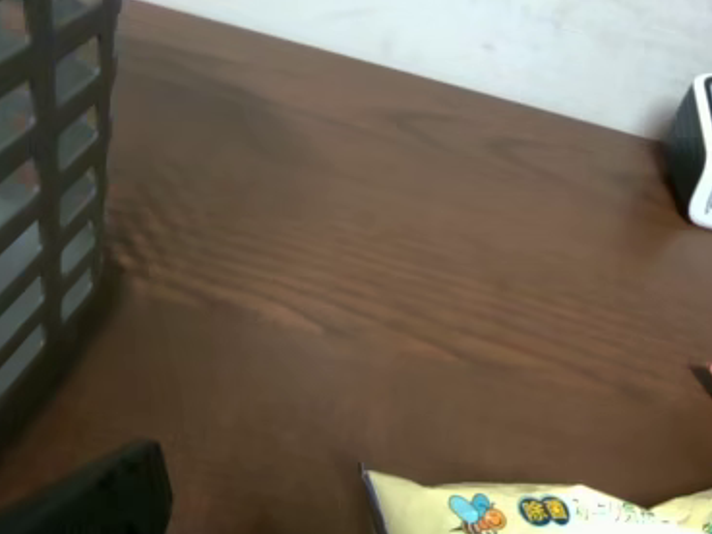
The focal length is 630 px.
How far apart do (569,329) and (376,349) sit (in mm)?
117

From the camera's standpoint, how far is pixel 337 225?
38.4 centimetres

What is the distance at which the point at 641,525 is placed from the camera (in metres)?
0.214

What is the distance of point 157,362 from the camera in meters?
0.288

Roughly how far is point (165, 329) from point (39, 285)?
0.076 meters

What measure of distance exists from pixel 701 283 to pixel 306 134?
0.975 ft

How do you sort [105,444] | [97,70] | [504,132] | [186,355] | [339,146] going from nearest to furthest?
[97,70], [105,444], [186,355], [339,146], [504,132]

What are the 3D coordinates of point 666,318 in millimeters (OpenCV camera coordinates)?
(195, 33, 370)

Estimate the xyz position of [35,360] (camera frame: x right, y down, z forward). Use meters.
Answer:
(-0.111, 0.033, 0.242)

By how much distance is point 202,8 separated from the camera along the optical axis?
573mm

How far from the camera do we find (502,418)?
0.293 metres

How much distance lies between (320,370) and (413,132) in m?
0.249

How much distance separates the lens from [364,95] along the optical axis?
0.517 metres

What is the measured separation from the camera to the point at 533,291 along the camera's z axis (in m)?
0.368

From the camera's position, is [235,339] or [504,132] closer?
[235,339]

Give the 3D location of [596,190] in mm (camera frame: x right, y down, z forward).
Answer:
(190, -60, 472)

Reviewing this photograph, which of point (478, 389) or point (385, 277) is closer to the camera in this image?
point (478, 389)

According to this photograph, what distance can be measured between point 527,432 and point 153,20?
17.98 inches

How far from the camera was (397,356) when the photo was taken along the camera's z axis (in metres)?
0.313

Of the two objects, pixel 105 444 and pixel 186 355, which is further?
pixel 186 355

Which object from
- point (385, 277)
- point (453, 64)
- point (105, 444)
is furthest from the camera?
point (453, 64)

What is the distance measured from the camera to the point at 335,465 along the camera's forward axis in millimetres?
263

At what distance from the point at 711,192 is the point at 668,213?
0.123 ft
